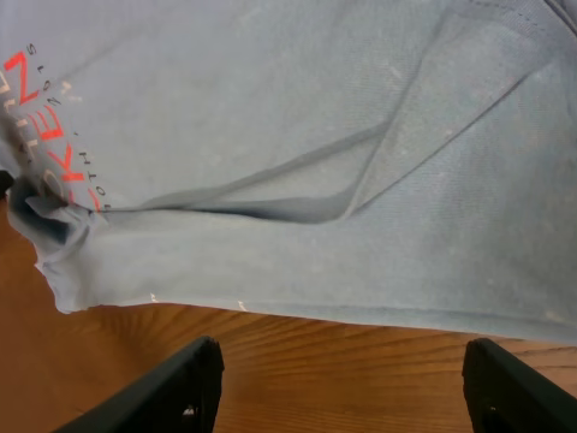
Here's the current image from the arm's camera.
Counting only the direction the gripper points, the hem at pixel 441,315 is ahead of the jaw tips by 105 millimeters.
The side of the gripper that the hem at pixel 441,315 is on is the right.
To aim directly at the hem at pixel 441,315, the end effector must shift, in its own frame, down.
